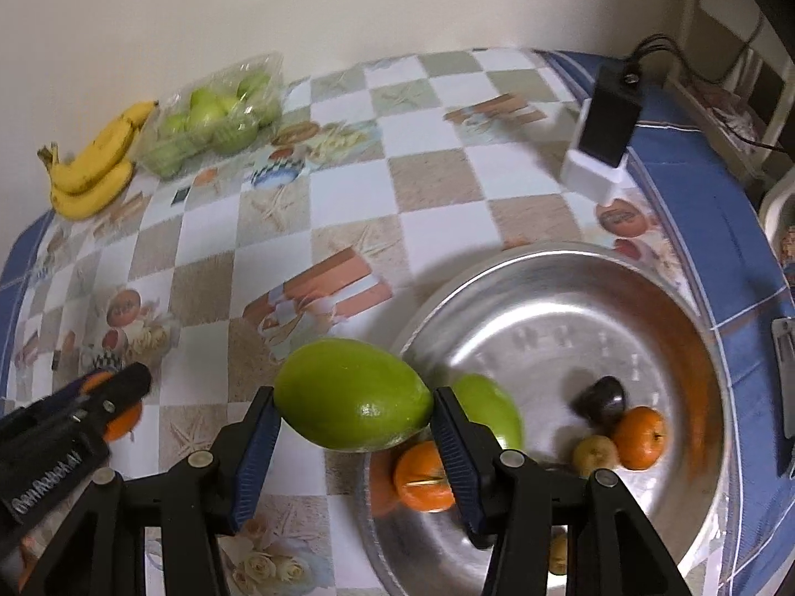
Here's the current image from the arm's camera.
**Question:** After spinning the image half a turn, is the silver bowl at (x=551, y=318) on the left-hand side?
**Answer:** yes

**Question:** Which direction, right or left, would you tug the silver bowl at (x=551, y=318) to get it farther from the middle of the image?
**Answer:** right

